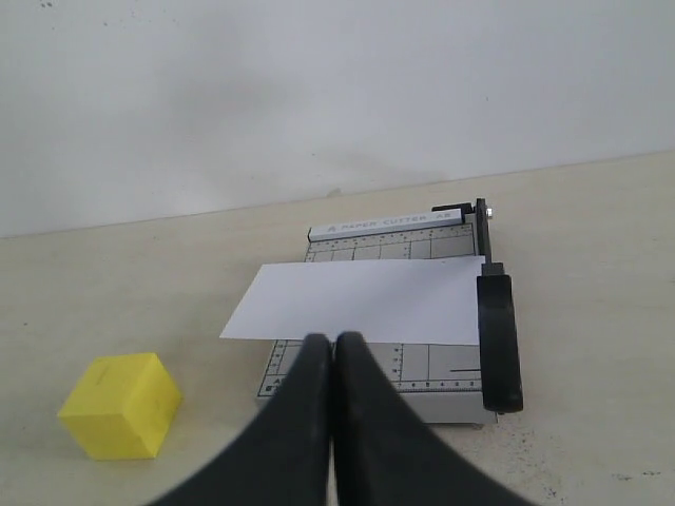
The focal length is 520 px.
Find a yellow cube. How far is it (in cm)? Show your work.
Location: (118, 411)
Edges: (92, 458), (156, 355)
Size in the image = sqrt((156 - 92)**2 + (458 - 355)**2) = 121 px
Real size ~ 9.8 cm
Depth = focal length * real size / size in the image = 520 * 9.8 / 121 = 42.1 cm
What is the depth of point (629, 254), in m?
0.468
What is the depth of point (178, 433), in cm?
44.7
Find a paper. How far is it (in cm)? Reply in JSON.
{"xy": [397, 300], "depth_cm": 44.9}
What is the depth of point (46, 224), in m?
0.872
